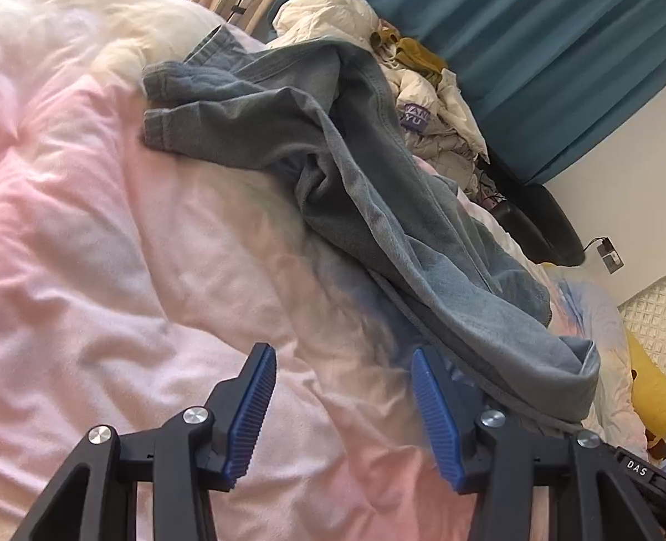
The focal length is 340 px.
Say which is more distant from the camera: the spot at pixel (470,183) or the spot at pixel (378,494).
spot at pixel (470,183)

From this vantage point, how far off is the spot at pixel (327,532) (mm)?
165

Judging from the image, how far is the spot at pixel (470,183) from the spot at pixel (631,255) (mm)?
900

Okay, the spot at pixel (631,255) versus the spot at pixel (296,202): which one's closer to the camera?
spot at pixel (296,202)

